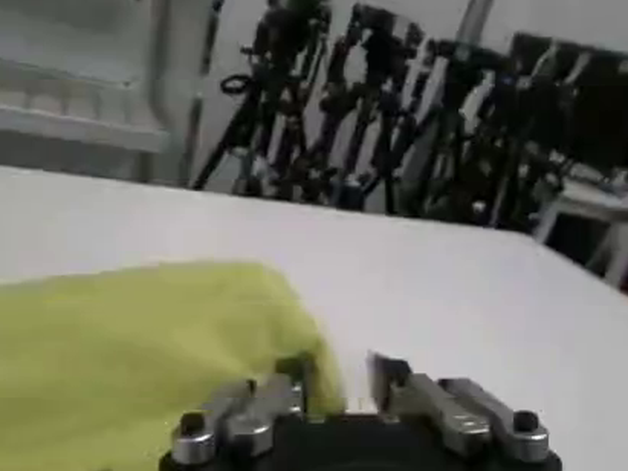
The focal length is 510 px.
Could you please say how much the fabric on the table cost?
Sorry, a photo can't show its price.
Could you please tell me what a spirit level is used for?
Checking whether a surface is level or upright.
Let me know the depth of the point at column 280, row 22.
About 1113 mm from the camera.
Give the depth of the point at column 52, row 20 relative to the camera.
Its depth is about 1127 mm.
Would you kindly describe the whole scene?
A gripper is over a pale table, with a piece of yellow-green fabric lying on the left. Behind the table, a row of dark equipment with stands or legs is lined up against a light wall. The picture is rather blurry.
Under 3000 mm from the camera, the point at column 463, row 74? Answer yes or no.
Yes.
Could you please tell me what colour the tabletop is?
The tabletop is white.
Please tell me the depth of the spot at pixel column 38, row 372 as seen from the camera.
Roughly 222 mm.
